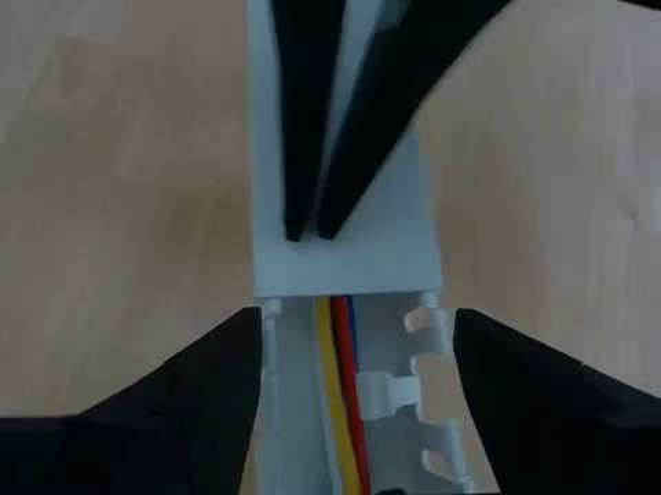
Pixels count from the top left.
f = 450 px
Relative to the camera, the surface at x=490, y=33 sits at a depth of 21.6 centimetres.
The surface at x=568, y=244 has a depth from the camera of 18.5 centimetres.
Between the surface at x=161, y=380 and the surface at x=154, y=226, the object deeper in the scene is the surface at x=154, y=226.
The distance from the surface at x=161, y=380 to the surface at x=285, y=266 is 5.3 centimetres.
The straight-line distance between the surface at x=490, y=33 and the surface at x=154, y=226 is 17.8 centimetres.
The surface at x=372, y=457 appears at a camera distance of 13.3 centimetres.
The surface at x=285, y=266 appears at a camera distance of 11.6 centimetres.
